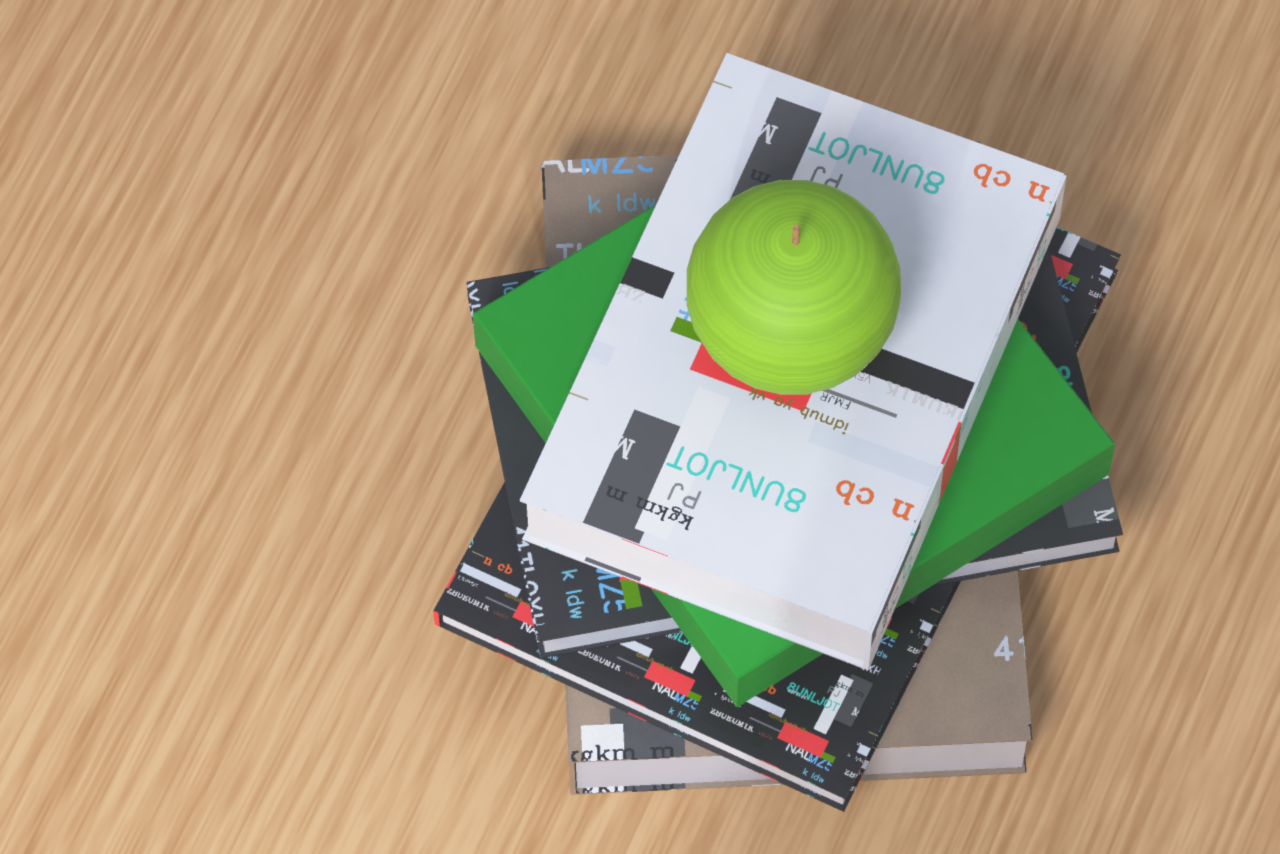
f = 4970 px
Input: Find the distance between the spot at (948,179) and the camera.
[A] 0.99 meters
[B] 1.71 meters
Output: B
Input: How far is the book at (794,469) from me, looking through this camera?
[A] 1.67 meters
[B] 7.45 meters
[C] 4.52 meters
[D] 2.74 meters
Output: A
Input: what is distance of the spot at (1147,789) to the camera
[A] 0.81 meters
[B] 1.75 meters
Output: B
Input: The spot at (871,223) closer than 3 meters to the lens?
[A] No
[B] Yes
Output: B
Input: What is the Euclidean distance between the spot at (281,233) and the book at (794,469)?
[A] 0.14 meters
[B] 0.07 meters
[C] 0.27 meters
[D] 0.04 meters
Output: C
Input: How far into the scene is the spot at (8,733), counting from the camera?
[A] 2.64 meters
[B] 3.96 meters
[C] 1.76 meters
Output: C
